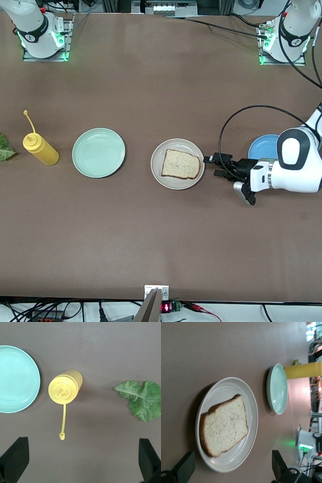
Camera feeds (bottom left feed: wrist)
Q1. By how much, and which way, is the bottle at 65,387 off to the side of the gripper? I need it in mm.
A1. Left by 56 millimetres.

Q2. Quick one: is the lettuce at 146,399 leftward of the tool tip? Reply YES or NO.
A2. NO.

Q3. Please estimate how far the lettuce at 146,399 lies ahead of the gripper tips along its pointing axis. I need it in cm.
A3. 38.5 centimetres.

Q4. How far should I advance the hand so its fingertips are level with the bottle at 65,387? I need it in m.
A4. 0.241 metres.

